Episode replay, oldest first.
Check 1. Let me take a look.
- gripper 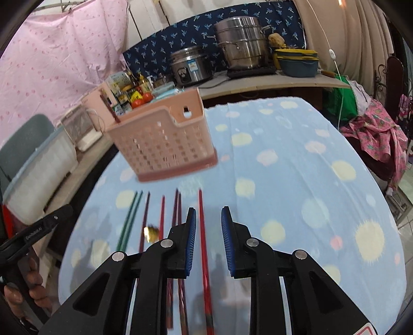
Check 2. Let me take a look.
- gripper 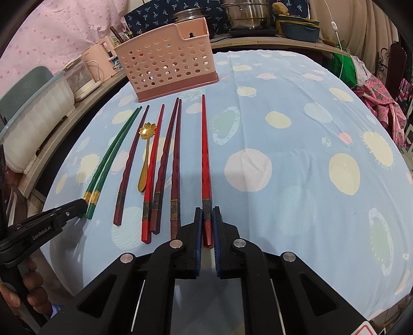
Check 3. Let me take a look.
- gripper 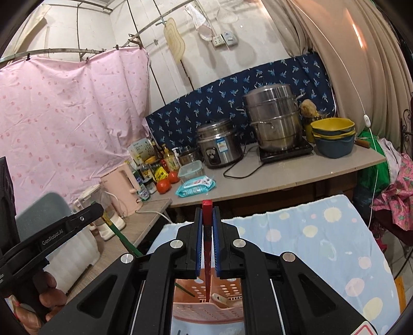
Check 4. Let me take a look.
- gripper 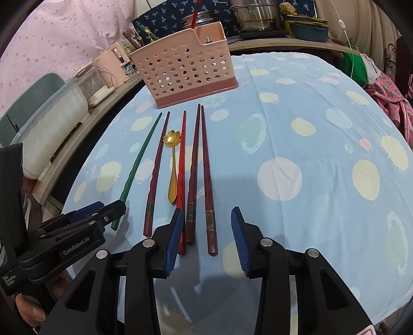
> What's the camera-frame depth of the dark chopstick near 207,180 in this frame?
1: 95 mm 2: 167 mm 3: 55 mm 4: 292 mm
2
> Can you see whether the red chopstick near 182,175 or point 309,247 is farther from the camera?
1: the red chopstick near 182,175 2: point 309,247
1
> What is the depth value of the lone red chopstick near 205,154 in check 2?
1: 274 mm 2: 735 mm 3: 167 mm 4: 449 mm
3
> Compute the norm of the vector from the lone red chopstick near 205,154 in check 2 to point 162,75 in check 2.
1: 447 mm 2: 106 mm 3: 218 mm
3
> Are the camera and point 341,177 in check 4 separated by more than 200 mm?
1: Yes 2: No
2
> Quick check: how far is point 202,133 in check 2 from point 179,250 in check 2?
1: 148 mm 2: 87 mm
1
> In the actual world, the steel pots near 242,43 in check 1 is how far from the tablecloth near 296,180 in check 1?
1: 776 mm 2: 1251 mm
1
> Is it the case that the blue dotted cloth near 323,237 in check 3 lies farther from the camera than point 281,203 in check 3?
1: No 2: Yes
1
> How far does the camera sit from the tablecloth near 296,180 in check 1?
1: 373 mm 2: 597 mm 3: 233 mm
3
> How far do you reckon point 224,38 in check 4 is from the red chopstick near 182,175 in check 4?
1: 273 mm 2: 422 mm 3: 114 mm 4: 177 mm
1
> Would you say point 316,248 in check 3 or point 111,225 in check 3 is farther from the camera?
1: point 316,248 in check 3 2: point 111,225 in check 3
1
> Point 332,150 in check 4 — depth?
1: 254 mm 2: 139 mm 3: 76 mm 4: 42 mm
2
